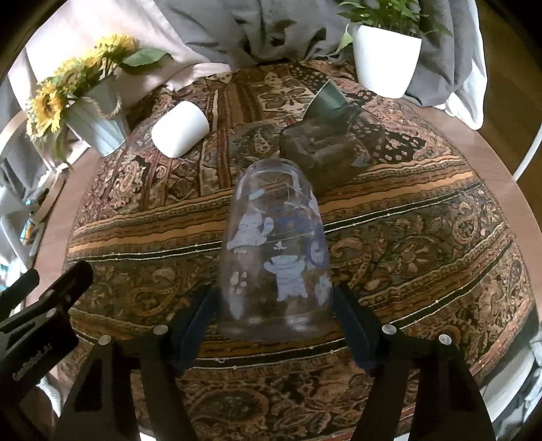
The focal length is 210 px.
Need the closer of pixel <361, 382> and pixel <275, 65> to the camera.
[1] pixel <361, 382>
[2] pixel <275, 65>
1
Compute the depth of pixel <440, 256> in camera coordinates.
[1] 23.8 cm
[2] 15.1 cm
[3] 6.1 cm
[4] 9.6 cm
2
how far is pixel <361, 382> from pixel <275, 65> in real life
[1] 32.7 cm
[2] 57.8 cm
[3] 180.6 cm
[4] 102.2 cm
2
Tell me the distance from the viewpoint to pixel <280, 110>.
[1] 29.9 cm
[2] 14.4 cm
1
the camera and pixel <175, 241> more than 8 cm apart?
[1] Yes
[2] No
1
distance from camera to pixel <117, 167>?
[1] 52.8 cm
[2] 29.6 cm
2
What depth does the camera see pixel <411, 195> at?
[1] 8.5 cm
[2] 18.8 cm
[3] 12.6 cm
[4] 27.9 cm
2
